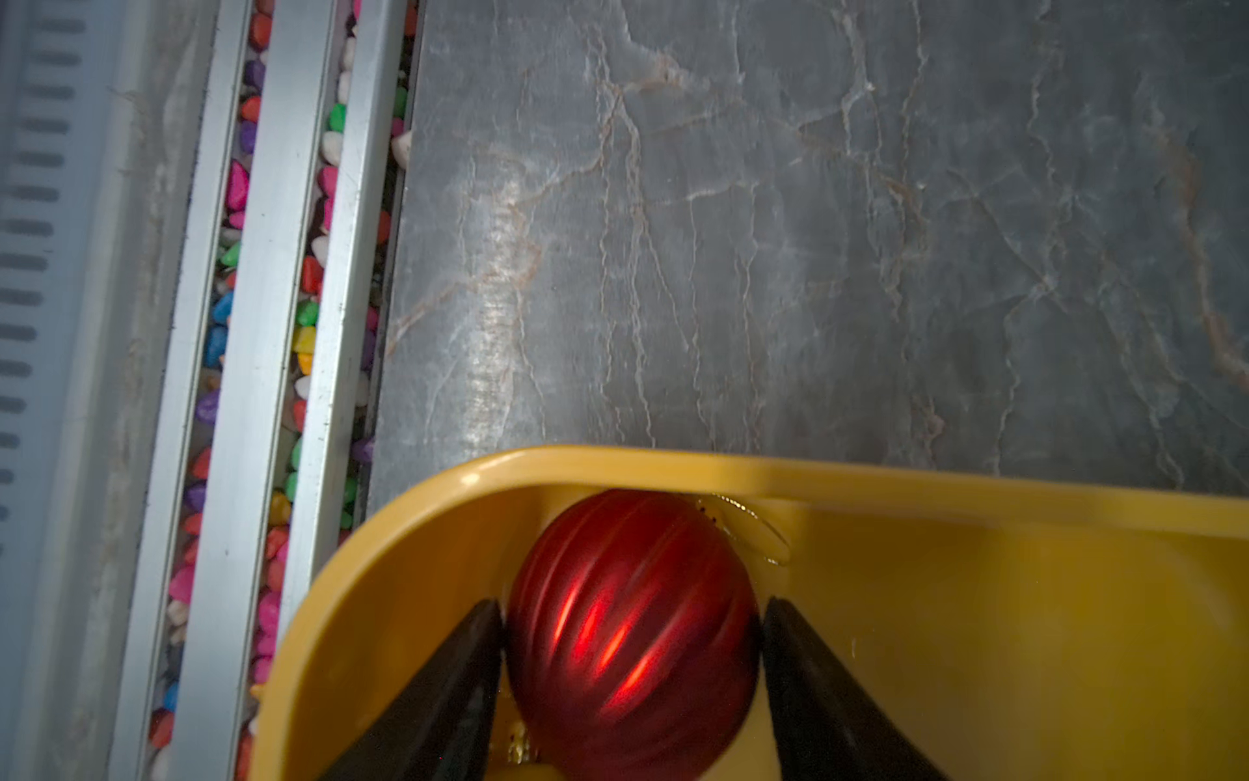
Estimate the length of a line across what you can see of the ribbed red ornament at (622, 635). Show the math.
Actual span ≈ 5.1 cm
Endpoints: (507, 635), (758, 635)
Span in the image = 758 - 507 = 251 px
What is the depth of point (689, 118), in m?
0.14
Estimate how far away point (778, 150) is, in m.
0.14
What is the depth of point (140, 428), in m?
0.14
